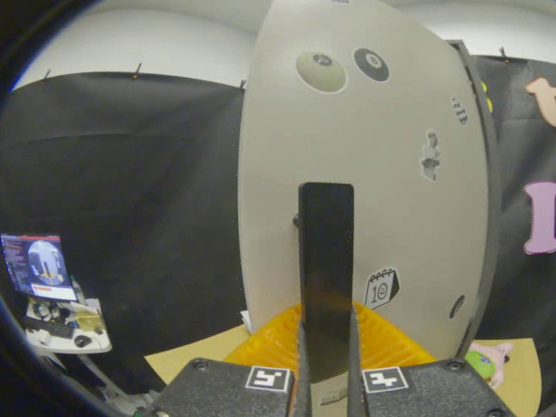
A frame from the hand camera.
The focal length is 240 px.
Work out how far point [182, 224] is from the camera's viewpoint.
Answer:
98.7 centimetres.
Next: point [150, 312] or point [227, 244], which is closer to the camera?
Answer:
Point [150, 312].
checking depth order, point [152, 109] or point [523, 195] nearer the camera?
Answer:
Point [523, 195].
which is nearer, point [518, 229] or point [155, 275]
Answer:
Point [518, 229].
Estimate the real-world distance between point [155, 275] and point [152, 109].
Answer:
82.1 centimetres.
